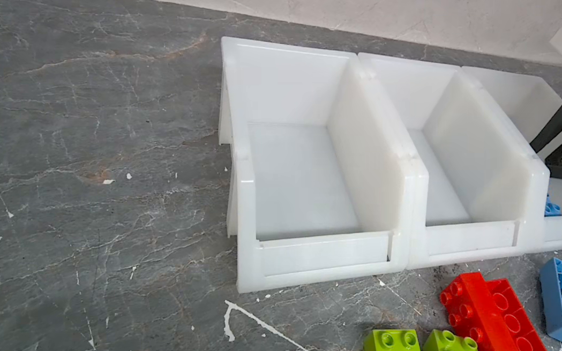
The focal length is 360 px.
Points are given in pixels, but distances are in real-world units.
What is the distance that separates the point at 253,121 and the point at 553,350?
1.038ft

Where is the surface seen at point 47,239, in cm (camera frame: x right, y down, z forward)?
(-14.7, 3.9, 25.4)

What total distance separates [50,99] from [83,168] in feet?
0.263

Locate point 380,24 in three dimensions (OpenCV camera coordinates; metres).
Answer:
(0.161, -0.223, 0.558)

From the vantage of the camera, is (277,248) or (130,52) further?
(130,52)

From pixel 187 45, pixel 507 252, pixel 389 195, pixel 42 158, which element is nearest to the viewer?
pixel 389 195

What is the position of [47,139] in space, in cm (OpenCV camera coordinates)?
(-17.6, -2.6, 30.6)

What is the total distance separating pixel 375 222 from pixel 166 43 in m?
0.295

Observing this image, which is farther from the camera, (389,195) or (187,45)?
(187,45)

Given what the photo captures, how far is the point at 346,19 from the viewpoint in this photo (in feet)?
1.790

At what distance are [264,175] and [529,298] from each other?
9.91 inches

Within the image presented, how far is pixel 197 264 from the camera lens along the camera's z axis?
0.847ft

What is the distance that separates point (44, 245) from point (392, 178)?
232mm

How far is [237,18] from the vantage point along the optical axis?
48.0 cm

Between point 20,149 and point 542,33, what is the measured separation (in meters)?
0.783

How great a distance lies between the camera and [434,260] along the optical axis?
9.96 inches

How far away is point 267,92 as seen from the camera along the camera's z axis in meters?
0.329

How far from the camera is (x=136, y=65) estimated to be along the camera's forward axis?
38.1cm

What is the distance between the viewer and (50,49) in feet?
1.223

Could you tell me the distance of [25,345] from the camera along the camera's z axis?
0.702 ft

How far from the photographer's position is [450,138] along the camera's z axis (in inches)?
13.80

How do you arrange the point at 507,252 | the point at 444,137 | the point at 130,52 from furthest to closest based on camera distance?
1. the point at 130,52
2. the point at 444,137
3. the point at 507,252

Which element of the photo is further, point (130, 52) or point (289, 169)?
point (130, 52)
